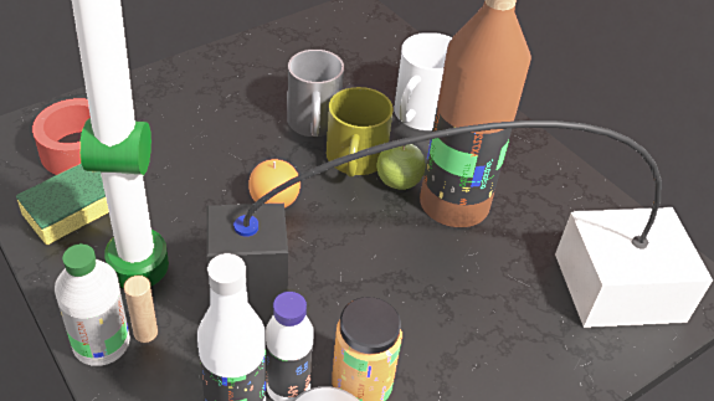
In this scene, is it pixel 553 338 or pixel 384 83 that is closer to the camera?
pixel 553 338

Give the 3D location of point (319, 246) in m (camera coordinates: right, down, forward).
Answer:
(-0.045, 0.055, 0.978)

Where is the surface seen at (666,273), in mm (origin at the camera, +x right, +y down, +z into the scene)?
(321, 76, 887)

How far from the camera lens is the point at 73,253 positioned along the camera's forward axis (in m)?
0.760

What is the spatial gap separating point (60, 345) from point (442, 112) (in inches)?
19.31

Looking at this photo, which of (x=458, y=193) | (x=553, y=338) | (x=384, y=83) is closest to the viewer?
(x=553, y=338)

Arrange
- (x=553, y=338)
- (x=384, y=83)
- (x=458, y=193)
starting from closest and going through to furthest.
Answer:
(x=553, y=338) < (x=458, y=193) < (x=384, y=83)

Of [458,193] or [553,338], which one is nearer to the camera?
[553,338]

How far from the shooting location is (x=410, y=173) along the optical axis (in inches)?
40.03

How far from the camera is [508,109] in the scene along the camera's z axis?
890 mm

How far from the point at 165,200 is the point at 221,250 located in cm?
24.8

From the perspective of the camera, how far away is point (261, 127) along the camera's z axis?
3.667ft

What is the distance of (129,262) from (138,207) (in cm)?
8.6

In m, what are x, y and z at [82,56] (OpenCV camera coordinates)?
(-0.248, -0.130, 0.709)

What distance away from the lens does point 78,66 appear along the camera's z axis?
7.217 feet

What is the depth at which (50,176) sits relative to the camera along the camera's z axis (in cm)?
102.3

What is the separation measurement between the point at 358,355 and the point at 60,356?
0.326 metres

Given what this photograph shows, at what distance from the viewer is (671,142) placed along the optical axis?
7.036 ft

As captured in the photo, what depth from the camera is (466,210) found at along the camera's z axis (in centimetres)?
99.4

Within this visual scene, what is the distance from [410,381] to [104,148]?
39.4 cm

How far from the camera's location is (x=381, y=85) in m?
1.200

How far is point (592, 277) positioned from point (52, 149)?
2.153 ft
